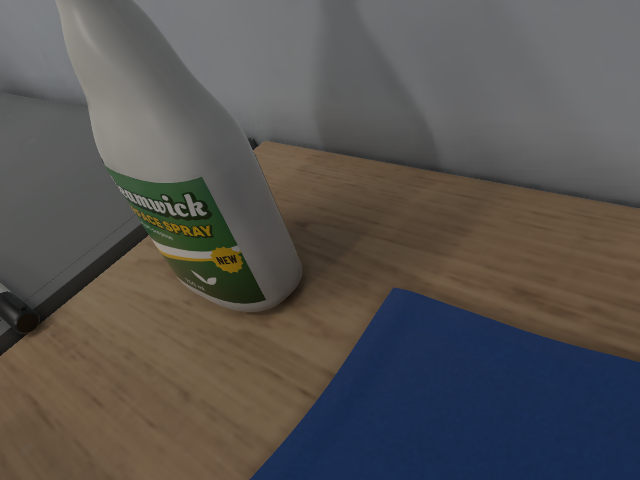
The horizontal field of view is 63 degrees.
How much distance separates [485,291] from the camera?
278 millimetres

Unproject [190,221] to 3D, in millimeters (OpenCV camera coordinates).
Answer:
(-66, -9, 270)

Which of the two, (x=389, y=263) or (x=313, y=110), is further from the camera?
(x=313, y=110)

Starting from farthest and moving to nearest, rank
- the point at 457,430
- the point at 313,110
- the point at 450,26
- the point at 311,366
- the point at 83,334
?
the point at 313,110, the point at 83,334, the point at 450,26, the point at 311,366, the point at 457,430

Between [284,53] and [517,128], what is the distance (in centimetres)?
18.3

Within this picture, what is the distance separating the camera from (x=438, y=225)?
1.075ft

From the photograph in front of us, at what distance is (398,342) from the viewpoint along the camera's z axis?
26.4 centimetres

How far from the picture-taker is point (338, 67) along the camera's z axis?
1.218ft

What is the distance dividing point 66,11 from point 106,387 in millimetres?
200

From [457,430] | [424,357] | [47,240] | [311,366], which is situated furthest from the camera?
[47,240]

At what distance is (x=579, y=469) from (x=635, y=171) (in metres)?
0.166

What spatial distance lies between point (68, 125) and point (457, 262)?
578 mm

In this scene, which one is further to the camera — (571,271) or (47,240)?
(47,240)

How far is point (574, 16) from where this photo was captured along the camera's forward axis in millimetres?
251

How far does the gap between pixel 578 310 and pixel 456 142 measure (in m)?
0.141

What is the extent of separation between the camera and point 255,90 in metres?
0.451

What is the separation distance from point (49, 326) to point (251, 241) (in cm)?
18.4

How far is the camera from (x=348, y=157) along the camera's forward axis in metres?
0.420

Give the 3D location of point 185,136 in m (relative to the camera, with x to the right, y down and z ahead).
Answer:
(-0.062, -0.048, 0.244)

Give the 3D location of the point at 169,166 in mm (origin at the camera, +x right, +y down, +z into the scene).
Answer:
(-71, -35, 250)

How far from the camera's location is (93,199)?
496 mm

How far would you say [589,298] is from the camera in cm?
25.6
